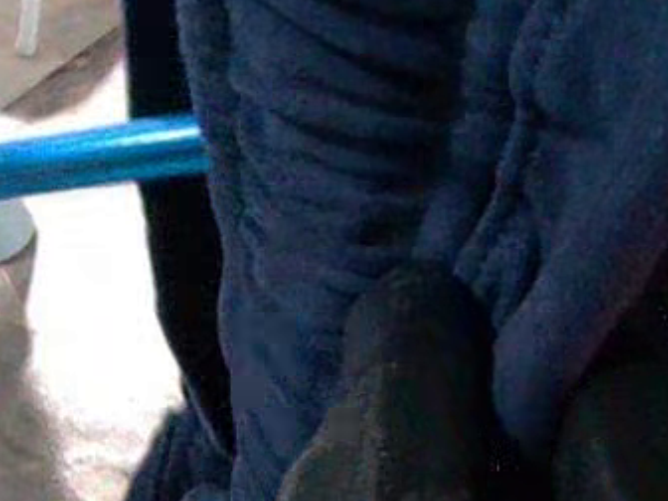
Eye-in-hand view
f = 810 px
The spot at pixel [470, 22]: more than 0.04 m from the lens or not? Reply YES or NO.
YES
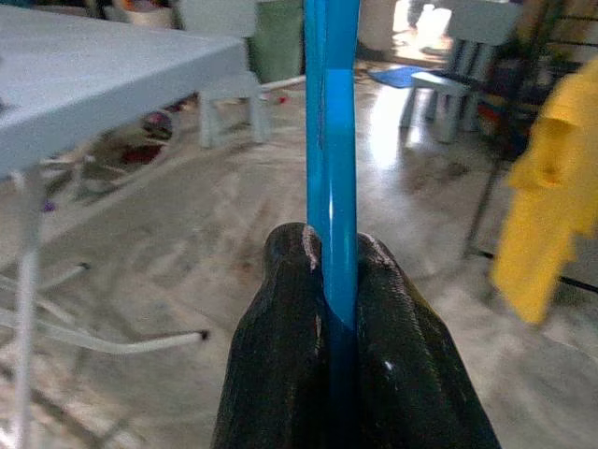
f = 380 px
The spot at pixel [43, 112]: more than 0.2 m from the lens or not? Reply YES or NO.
YES
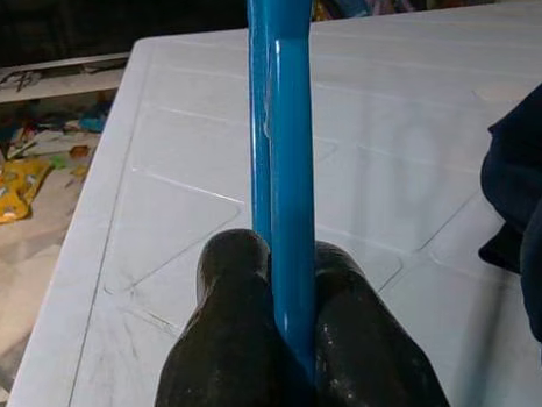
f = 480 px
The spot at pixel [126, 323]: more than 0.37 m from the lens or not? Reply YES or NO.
NO
